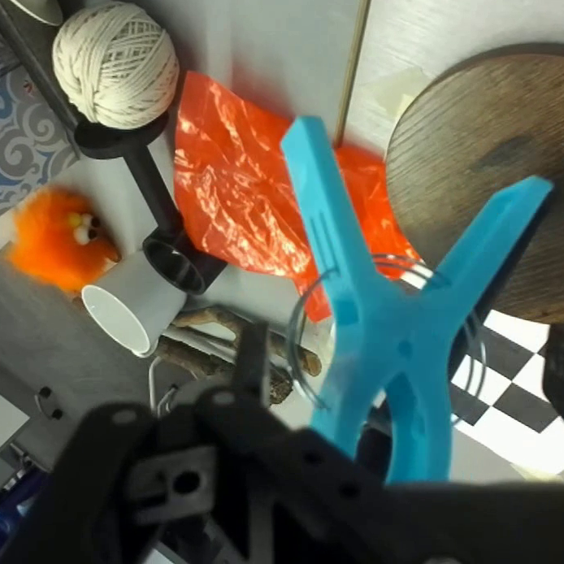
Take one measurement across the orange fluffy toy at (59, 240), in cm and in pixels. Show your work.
True size ≈ 9.8 cm
Edge pixels: (23, 272), (92, 213)
Size in pixels = √((92 − 23)² + (272 − 213)²) = 91 px
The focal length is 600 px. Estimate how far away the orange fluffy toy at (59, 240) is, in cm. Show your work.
Distance = focal length × true size / size in pixels = 600 × 9.8 / 91 = 64.6 cm
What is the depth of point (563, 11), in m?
0.26
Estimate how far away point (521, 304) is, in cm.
35.8
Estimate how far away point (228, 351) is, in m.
0.66
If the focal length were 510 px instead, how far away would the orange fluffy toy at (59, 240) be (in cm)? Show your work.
Distance = focal length × true size / size in pixels = 510 × 9.8 / 91 = 54.9 cm
